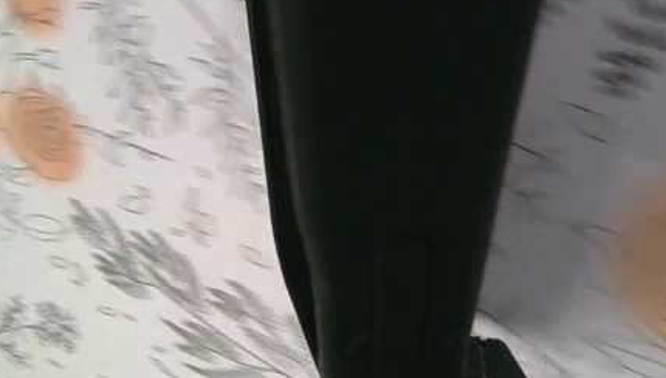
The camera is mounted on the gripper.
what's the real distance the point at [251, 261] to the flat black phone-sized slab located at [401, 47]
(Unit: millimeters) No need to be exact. approximately 130 millimetres
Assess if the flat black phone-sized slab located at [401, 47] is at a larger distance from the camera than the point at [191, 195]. no
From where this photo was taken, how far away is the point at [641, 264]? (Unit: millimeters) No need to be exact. approximately 120 millimetres
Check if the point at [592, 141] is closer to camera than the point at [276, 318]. yes
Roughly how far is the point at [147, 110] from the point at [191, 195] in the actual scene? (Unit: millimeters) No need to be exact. approximately 24 millimetres
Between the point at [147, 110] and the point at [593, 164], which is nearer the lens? the point at [593, 164]
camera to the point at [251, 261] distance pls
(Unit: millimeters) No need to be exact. approximately 172 millimetres
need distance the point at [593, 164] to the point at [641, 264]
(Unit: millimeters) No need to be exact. approximately 21 millimetres
